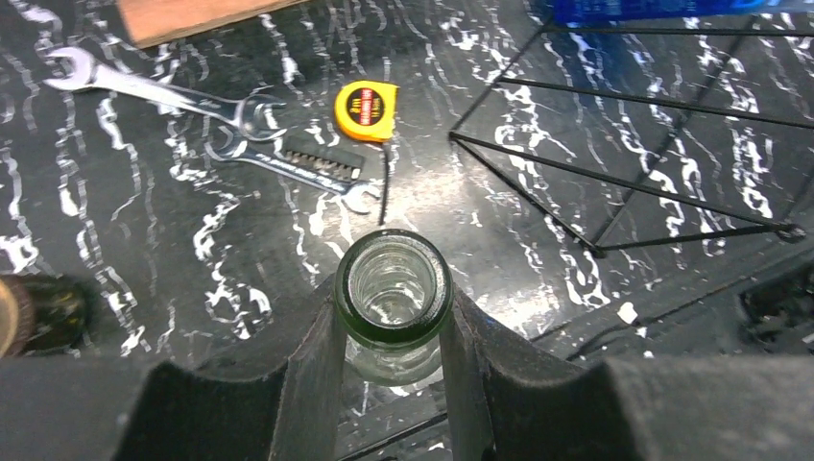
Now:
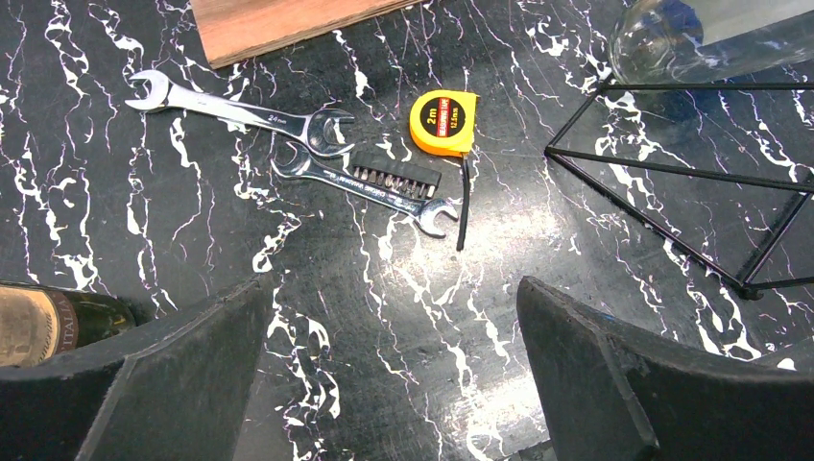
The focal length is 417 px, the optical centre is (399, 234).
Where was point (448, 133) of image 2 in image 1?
[370, 122]
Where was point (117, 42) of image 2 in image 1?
[27, 12]
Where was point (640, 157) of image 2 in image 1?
[531, 143]
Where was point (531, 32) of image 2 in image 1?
[445, 26]
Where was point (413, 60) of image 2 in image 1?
[338, 48]
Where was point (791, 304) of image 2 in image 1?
[633, 262]
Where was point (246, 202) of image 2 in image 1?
[183, 183]
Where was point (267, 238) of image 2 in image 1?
[207, 217]
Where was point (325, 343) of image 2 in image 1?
[266, 308]
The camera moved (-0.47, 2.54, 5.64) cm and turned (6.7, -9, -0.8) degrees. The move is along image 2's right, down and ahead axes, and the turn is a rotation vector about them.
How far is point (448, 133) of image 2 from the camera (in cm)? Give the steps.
In image 1: (370, 122)
Lens distortion: small
Corrected for the turn = (370, 122) rotated by (-6.7, 9, 0.8) degrees = (437, 173)
Disparity in y = 173 − 133 = 40 px
Pixels from centre = 173 − 234 = -61 px
Depth = (focal length × move down − pixels from centre × move ahead) ÷ disparity = (417 × 2.54 − (-61) × 5.64) ÷ 40 = (1059.18 − (-344.04)) ÷ 40 = 1403.22 ÷ 40 = 35.1 cm
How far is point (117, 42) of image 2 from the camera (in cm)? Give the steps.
In image 1: (27, 12)
Lens distortion: small
Corrected for the turn = (27, 12) rotated by (-6.7, 9, 0.8) degrees = (147, 87)
Disparity in y = 87 − 42 = 45 px
Pixels from centre = 87 − 234 = -147 px
Depth = (focal length × move down − pixels from centre × move ahead) ÷ disparity = (417 × 2.54 − (-147) × 5.64) ÷ 45 = (1059.18 − (-829.08)) ÷ 45 = 1888.26 ÷ 45 = 42.0 cm
